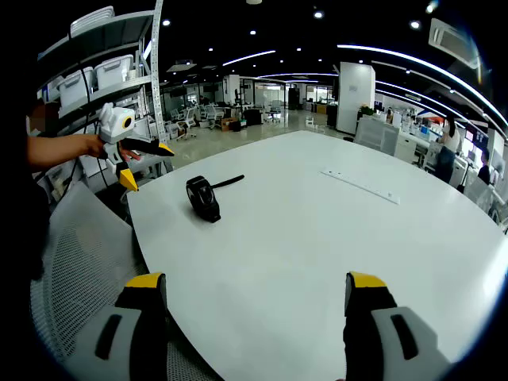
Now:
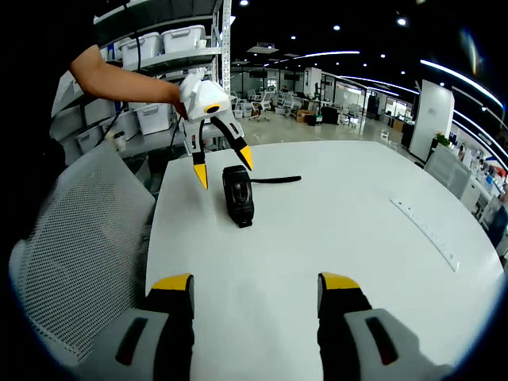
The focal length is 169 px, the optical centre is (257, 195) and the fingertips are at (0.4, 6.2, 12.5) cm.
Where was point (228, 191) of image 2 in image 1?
[196, 196]
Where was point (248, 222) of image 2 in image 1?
[218, 216]
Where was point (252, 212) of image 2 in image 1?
[217, 208]
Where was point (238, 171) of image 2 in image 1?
[199, 180]
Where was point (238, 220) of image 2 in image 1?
[208, 217]
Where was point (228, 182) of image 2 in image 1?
[193, 189]
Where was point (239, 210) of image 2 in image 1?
[208, 209]
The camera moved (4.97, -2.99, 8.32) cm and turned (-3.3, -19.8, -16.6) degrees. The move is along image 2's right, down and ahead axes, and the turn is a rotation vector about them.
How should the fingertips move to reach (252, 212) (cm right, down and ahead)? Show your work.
In image 1: (217, 208)
Lens distortion: small
With the camera's turn undone = (217, 208) rotated by (3.3, 19.8, 16.6) degrees = (275, 195)
Disparity in x = 275 - 252 = 23 px
Pixels from centre = 275 - 257 = 18 px
Depth = (focal length · move right - pixels from centre · move ahead) / disparity = (169 · 4.97 - 18 · 8.32) / 23 = (839.93 - 149.76) / 23 = 690.17 / 23 = 30.0 cm
Right of the camera = (x - centre x) · depth / focal length = (252 - 257) · 30.0 / 169 = -0.9 cm
Down from the camera = (y - centre y) · depth / focal length = (212 - 195) · 30.0 / 169 = 3.0 cm
Offset = (right, down, depth) - fingertips = (-0.9, 3.0, 30.0) - (0.4, 6.2, 12.5) = (-1.3, -3.2, 17.5) cm
Between the fingers? no
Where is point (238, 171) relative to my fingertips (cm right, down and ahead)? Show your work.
In image 1: (199, 180)
Lens distortion: too large to triangulate
Estimated depth ≈ 29.1 cm
Right of the camera ≈ -3.2 cm
Down from the camera ≈ -4.3 cm
Offset = (right, down, depth) - fingertips = (-3.2, -4.3, 29.1) - (0.4, 6.2, 12.5) = (-3.6, -10.5, 16.6) cm
Between the fingers? no
